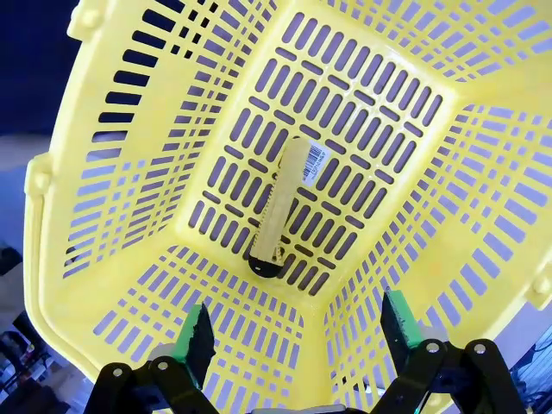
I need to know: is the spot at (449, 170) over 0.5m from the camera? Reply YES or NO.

NO

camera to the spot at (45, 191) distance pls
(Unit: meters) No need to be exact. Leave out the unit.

0.14

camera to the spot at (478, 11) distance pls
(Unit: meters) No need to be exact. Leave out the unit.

0.13

